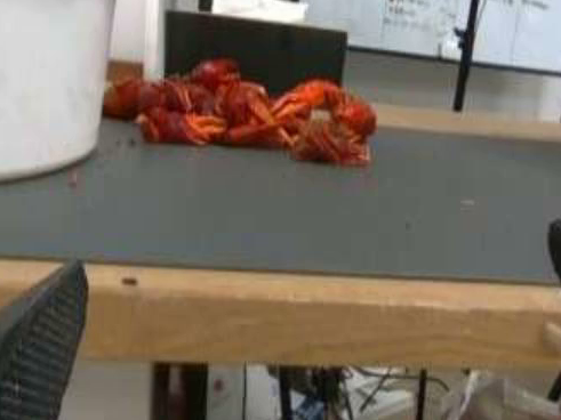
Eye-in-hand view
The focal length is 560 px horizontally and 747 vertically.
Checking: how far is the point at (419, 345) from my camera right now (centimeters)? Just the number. 21.7
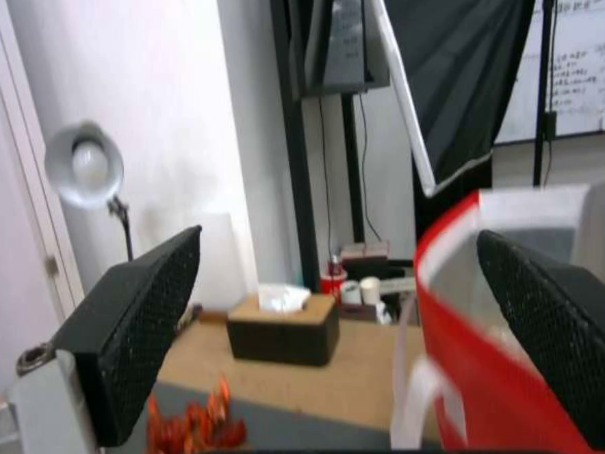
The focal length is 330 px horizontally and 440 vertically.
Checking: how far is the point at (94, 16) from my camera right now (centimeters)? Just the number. 89.8
